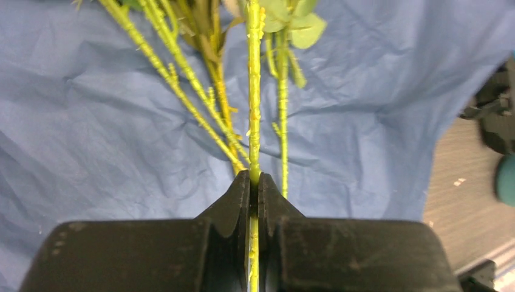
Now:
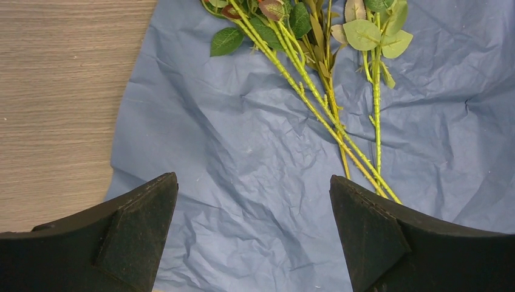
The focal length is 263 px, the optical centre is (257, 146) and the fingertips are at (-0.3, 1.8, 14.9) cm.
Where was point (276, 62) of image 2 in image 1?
[126, 26]
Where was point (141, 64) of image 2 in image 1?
out of view
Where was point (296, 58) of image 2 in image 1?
[162, 23]
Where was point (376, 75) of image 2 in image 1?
[282, 68]
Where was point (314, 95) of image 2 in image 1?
[193, 87]
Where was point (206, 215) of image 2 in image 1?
out of view
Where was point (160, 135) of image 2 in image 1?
out of view
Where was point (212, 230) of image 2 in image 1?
out of view
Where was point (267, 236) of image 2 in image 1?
out of view
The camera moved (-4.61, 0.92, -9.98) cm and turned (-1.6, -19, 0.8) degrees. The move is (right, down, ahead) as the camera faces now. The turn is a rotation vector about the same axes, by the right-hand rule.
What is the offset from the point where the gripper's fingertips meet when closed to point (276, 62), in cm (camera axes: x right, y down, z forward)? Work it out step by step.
Same point in image 1: (126, 26)
Lens distortion: small
Without the rotation = (126, 26) rotated by (1.6, 19, -0.8) degrees = (220, 31)
Disparity in x = 220 - 276 = -56 px
Pixels from centre = 220 - 257 = -37 px
Depth = (focal length · move right - pixels from centre · move ahead) / disparity = (263 · (-4.61) - (-37) · (-9.98)) / (-56) = (-1212.43 - 369.26) / (-56) = -1581.69 / (-56) = 28.2 cm
Right of the camera = (x - centre x) · depth / focal length = (276 - 257) · 28.2 / 263 = 2.0 cm
Down from the camera = (y - centre y) · depth / focal length = (62 - 146) · 28.2 / 263 = -9.0 cm
From the fingertips = (right, down, depth) - fingertips = (2.0, -9.0, 28.2) - (-0.3, 1.8, 14.9) = (2.3, -10.8, 13.3) cm
Is that point where the fingertips would close? no
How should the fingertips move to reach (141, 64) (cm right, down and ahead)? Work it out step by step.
Same point in image 1: out of view, so can't triangulate
Depth ≈ 26.7 cm
Right of the camera = (x - centre x) · depth / focal length = (141 - 257) · 26.7 / 263 = -11.8 cm
Down from the camera = (y - centre y) · depth / focal length = (64 - 146) · 26.7 / 263 = -8.3 cm
From the fingertips = (right, down, depth) - fingertips = (-11.8, -8.3, 26.7) - (-0.3, 1.8, 14.9) = (-11.5, -10.1, 11.8) cm
Is that point where the fingertips would close? no
